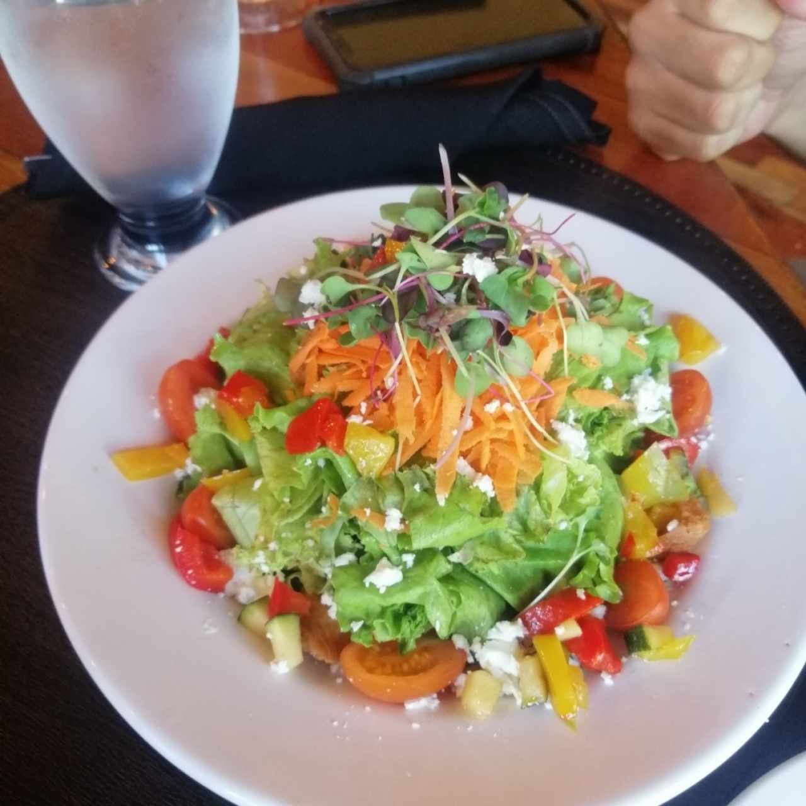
distance camera to the red tomato slice located at <402, 670> (cm): 38.9
est. distance the yellow bell pepper slice located at <558, 676> to the rolled napkin located at <373, 136> (cm): 28.0
closest between point <796, 342> and the carrot shred pile: carrot shred pile
the rolled napkin located at <373, 136> or the red bell pepper piece located at <557, 610> in front: red bell pepper piece
the diced cucumber located at <285, 640> depth (from camera) (cm): 38.6
range to the yellow bell pepper slice located at <558, 676> (cm): 38.0
direct distance the diced cucumber located at <285, 640>–the carrot shred pile located at <443, 405> (cm): 8.9
point <664, 626> z distance from camera (cm): 39.7
